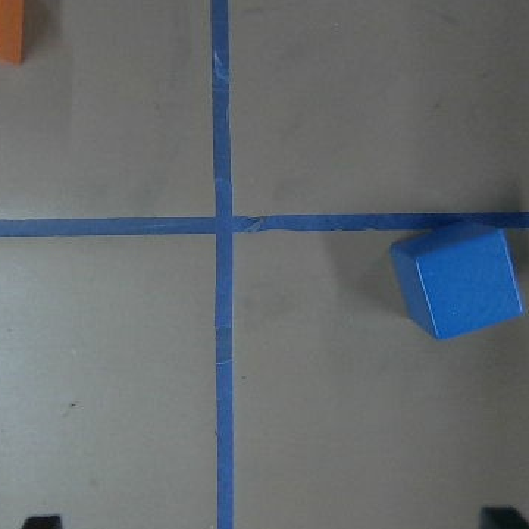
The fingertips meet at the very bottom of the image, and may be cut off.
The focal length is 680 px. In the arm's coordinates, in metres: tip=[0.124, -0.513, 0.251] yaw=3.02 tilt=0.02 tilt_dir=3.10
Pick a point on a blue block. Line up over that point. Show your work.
Blue block: pixel (456, 276)
Going straight down, the gripper lands at: (227, 330)
Error right in the image ~ 0.119 m
Error up in the image ~ 0.036 m
Image right, in the arm's axes = (cos(yaw), sin(yaw)) = (cos(3.02), sin(3.02)) = (-0.993, 0.121)
Image up, in the arm's axes = (-sin(yaw), cos(yaw)) = (-0.121, -0.993)
Move = error right * image right + error up * image up = 0.119 * (-0.993, 0.121) + 0.036 * (-0.121, -0.993) = (-0.123, -0.021) m
Goal = tip + move = (0.124, -0.513) + (-0.123, -0.021) = (0.001, -0.534) m
Length of the move = sqrt((-0.123)**2 + (-0.021)**2) = 0.125 m
Lined up already (within 0.02 m)? 0.125 >= 0.02, so no
